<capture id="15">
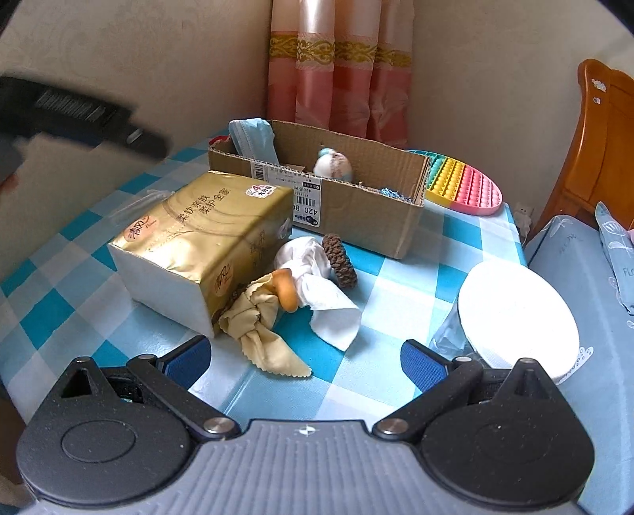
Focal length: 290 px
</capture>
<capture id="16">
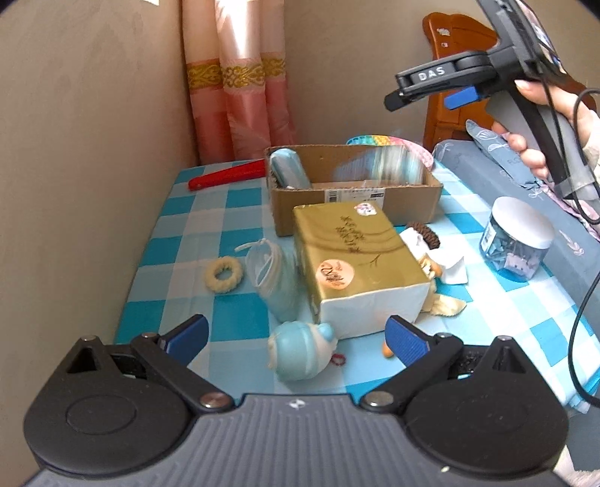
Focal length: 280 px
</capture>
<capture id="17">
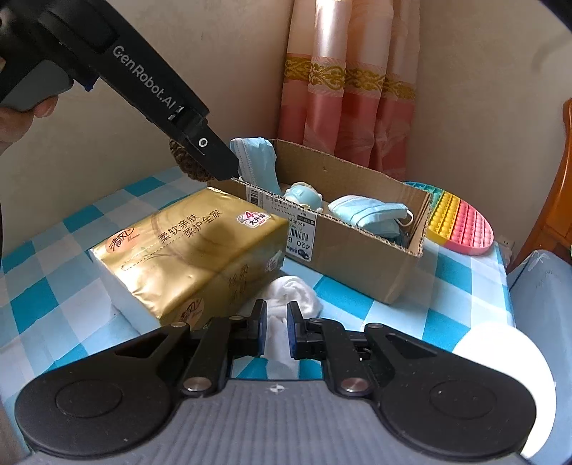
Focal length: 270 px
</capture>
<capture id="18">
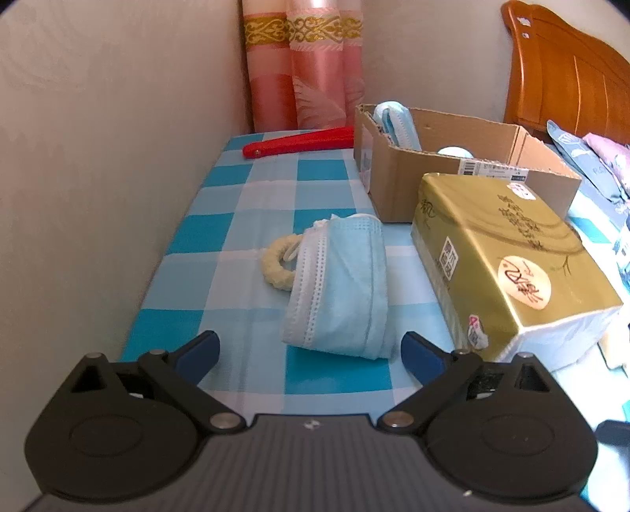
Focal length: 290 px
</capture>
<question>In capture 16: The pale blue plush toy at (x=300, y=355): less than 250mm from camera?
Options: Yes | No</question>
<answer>Yes</answer>
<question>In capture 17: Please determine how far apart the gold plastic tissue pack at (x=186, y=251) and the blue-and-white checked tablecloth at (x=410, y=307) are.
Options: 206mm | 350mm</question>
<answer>206mm</answer>
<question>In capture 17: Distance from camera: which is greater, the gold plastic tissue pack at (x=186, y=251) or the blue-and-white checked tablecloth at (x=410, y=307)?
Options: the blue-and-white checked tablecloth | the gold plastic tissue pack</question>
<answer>the blue-and-white checked tablecloth</answer>
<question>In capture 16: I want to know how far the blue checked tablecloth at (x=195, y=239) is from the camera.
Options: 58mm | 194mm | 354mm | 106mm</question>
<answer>354mm</answer>
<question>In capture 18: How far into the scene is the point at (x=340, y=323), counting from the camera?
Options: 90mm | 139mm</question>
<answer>139mm</answer>
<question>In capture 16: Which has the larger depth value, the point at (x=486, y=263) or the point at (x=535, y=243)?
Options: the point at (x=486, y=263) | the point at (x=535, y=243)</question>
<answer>the point at (x=486, y=263)</answer>
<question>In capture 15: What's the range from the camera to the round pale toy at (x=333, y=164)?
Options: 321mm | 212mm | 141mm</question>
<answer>321mm</answer>
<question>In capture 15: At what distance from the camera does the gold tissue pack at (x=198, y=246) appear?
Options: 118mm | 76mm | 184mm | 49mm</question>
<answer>184mm</answer>
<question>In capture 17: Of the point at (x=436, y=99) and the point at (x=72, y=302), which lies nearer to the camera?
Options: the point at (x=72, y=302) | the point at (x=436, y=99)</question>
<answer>the point at (x=72, y=302)</answer>
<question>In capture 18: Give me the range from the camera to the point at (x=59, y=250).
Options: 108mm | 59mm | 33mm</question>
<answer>108mm</answer>
